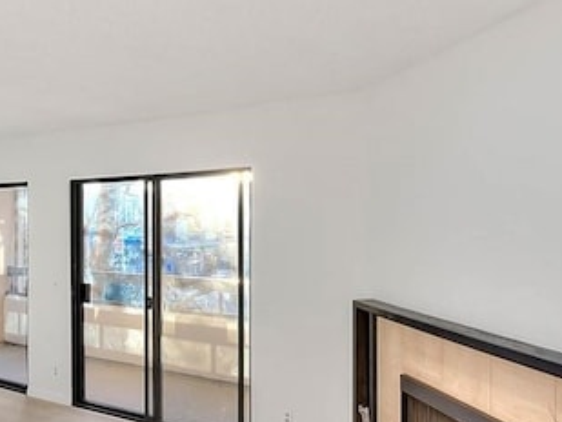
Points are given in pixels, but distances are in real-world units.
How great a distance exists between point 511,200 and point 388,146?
1.11 m

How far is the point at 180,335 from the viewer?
14.0ft

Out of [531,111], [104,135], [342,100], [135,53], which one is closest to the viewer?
[531,111]

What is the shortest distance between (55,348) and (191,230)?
1821 mm

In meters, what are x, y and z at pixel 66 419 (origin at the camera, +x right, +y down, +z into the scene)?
(-1.79, 1.74, 4.29)

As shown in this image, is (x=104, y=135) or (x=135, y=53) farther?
(x=104, y=135)

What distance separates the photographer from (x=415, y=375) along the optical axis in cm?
299

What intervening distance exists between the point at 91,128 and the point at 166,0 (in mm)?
2733

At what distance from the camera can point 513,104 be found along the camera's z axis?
240 cm

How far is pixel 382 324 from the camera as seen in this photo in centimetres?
331

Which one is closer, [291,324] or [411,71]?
[411,71]

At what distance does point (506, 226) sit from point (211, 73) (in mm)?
1691

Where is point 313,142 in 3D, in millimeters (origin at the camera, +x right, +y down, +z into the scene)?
(193, -438, 3772)

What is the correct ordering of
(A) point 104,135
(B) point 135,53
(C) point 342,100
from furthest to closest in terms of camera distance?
(A) point 104,135, (C) point 342,100, (B) point 135,53

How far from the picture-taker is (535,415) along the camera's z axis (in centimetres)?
224

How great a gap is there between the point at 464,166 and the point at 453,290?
0.57 meters

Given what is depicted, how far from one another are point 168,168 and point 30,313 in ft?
6.79

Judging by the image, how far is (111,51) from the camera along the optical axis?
267 centimetres

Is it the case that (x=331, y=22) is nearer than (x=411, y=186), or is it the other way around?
(x=331, y=22)

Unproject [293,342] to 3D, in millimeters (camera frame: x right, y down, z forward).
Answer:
(75, 911, 3796)

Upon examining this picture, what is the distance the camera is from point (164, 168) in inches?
167

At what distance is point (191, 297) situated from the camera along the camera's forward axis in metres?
4.23

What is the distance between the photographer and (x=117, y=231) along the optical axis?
456cm
